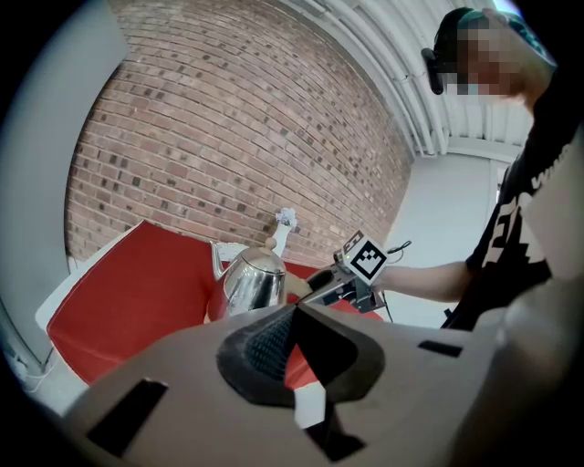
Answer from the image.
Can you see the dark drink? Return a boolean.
false
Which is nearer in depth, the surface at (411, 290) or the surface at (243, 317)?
the surface at (243, 317)
